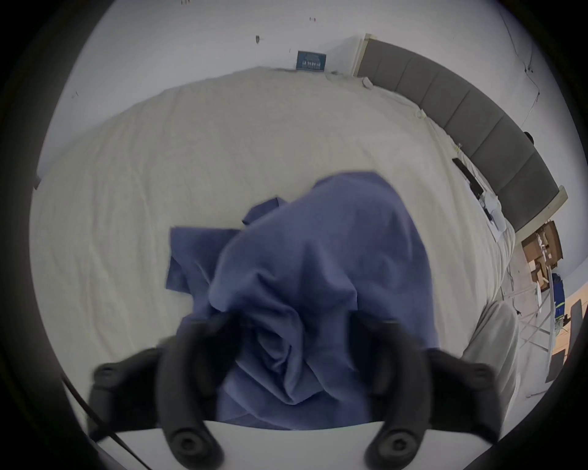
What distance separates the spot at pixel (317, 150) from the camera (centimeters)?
The camera is 26.1 centimeters from the spot at pixel (317, 150).
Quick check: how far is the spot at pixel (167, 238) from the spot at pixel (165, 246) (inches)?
Close to 0.4 inches.
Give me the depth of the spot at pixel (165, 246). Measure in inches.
I'd say 6.4 inches.
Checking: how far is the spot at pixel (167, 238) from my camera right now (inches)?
It's about 6.5 inches away.
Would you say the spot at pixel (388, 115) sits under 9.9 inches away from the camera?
Nope
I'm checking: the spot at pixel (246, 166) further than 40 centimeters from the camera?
Nope
